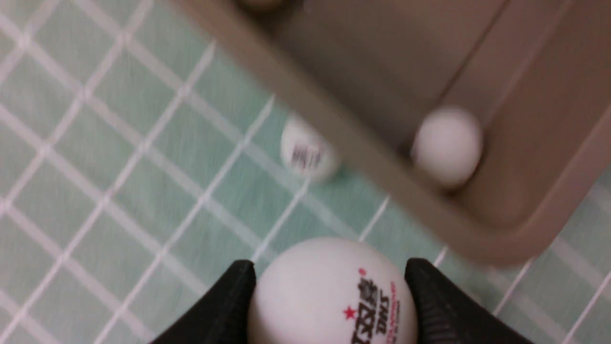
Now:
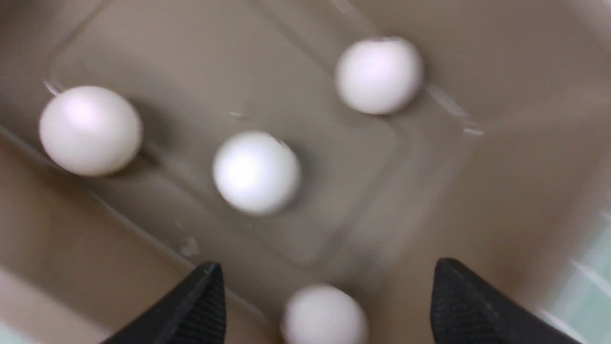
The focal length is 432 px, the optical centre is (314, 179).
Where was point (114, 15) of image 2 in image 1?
out of view
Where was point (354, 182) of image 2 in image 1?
out of view
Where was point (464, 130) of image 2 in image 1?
out of view
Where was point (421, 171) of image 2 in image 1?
out of view
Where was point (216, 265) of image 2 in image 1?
on the gripper
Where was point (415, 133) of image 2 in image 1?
out of view
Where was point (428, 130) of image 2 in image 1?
out of view
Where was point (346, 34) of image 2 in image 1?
out of view
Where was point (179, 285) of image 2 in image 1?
on the gripper
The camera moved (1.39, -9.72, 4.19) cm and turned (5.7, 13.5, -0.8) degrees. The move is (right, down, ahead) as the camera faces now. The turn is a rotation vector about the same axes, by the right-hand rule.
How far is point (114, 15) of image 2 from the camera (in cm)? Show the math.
In image 1: out of view, so can't triangulate
Estimated depth ≈ 22.5 cm
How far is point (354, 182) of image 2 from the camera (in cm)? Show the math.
In image 1: out of view, so can't triangulate
Estimated depth ≈ 24.4 cm
